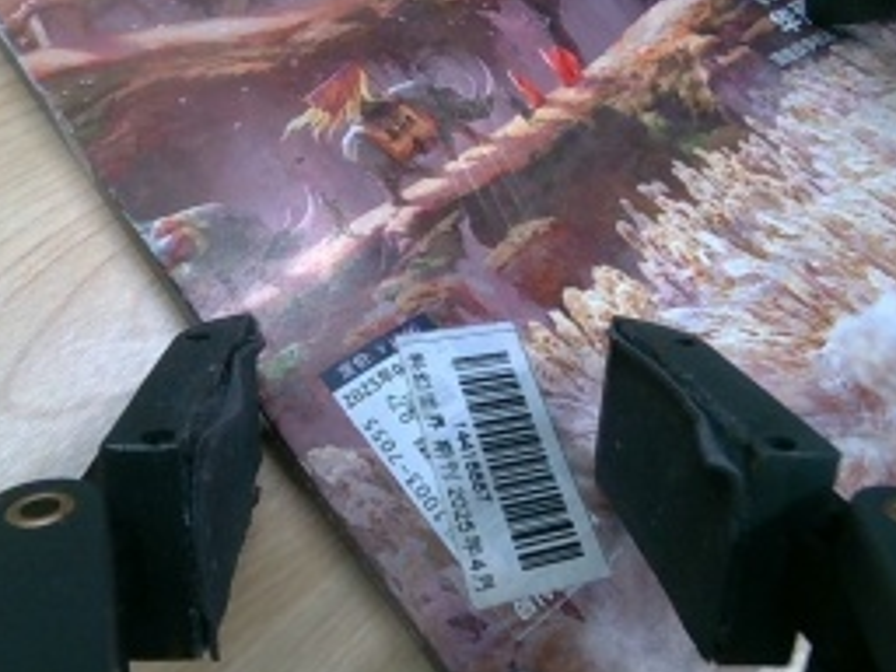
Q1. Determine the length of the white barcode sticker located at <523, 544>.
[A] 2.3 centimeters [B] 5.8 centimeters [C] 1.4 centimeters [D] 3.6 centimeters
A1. D

